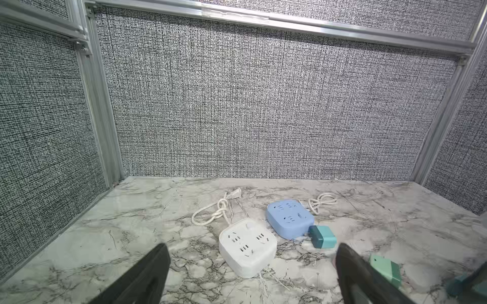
Prompt: The white power strip @ (247,243) sideways from the fingers: how far, in cm?
Response: Left: 0.4 cm.

Prompt: How far left/right must the TCP travel to sit in line with the dark teal plug @ (323,240), in cm?
Response: Right: 15.6 cm.

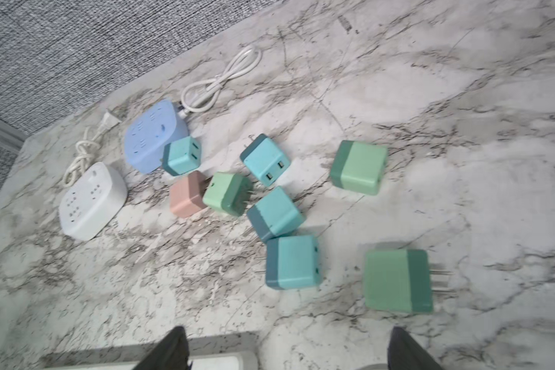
Prompt: The power strip @ (92,201) sideways from the fingers: how far, in cm?
Response: Left: 28.2 cm.

Prompt: How far left/right must the TCP travel to sit in line with the teal plug @ (182,152), in cm?
Response: Left: 14.1 cm.

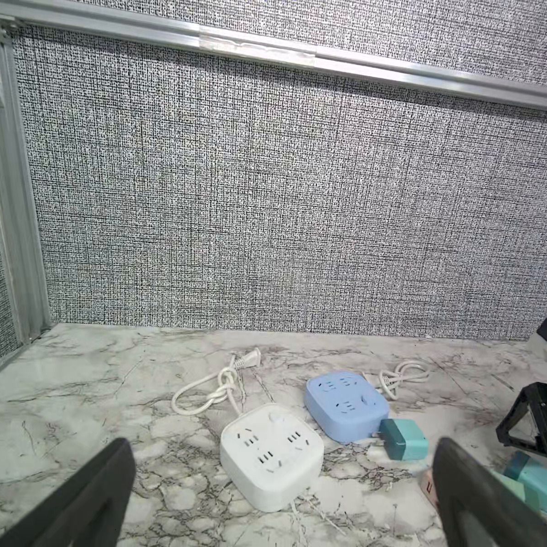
Prompt: The white power strip @ (271,447) sideways from the fingers: how far, in cm?
Response: Left: 0.7 cm.

Prompt: How far left/right must the TCP travel to sit in line with the dark teal plug @ (402,436), in cm?
Response: Right: 15.0 cm.

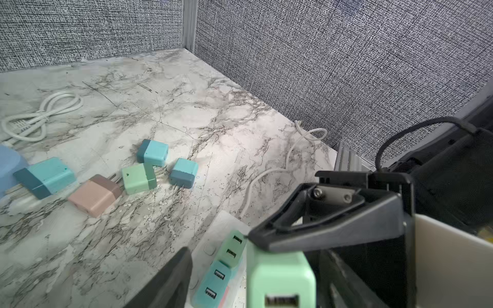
Prompt: The teal plug @ (209,293) sideways from the fingers: how far, in cm?
Response: Left: 4.6 cm.

